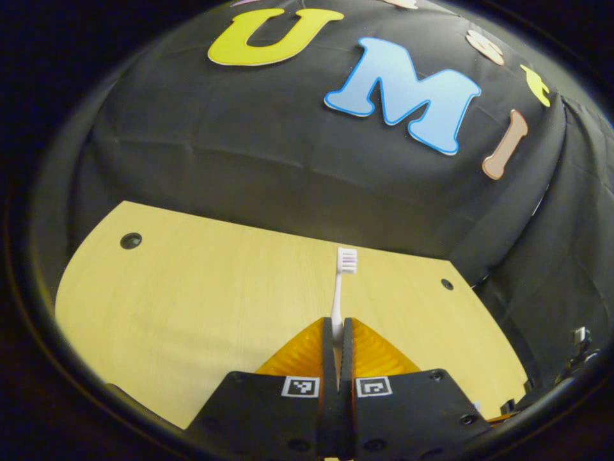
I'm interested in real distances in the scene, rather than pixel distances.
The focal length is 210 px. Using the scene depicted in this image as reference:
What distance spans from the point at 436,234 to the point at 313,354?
65.9 cm

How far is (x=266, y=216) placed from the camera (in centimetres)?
53.8

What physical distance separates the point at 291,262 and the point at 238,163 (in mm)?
296

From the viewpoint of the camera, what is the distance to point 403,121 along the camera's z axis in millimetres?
401

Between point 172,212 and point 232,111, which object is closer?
point 232,111

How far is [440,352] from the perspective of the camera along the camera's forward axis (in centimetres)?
30.7

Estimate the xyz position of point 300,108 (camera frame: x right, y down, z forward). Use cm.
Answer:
(-2.5, -30.7, 38.2)

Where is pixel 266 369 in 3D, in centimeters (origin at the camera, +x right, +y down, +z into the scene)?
(-2.2, 7.3, 7.4)

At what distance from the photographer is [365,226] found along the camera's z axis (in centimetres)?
56.9

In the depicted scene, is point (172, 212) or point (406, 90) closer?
point (406, 90)

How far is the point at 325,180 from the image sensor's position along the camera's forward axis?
487mm

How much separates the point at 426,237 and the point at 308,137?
508 mm

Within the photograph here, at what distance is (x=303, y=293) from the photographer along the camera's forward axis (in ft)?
1.294

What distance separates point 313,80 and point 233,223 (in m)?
0.456

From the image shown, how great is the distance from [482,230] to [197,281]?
850 mm

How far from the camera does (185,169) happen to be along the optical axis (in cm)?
44.0

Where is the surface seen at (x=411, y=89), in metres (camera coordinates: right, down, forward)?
(0.239, -0.399, 0.339)

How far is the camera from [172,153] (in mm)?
409

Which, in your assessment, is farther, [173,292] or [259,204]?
[259,204]

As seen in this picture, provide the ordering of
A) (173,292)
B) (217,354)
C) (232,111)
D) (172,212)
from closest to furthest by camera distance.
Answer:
(217,354) < (173,292) < (232,111) < (172,212)

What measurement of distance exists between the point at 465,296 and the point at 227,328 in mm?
731

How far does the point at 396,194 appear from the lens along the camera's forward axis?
20.41 inches

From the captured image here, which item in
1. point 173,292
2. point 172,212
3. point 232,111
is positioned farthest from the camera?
point 172,212
